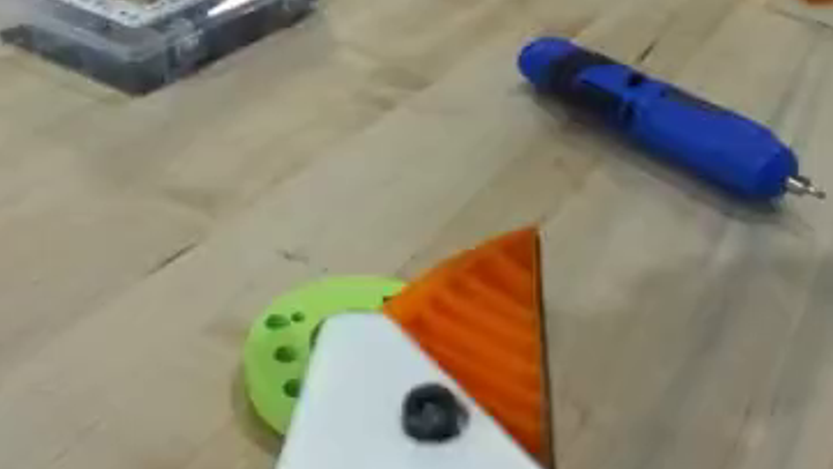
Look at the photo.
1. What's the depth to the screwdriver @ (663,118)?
50.7cm
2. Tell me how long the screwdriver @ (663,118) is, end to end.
20.9cm
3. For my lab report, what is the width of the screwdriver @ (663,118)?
4.4cm
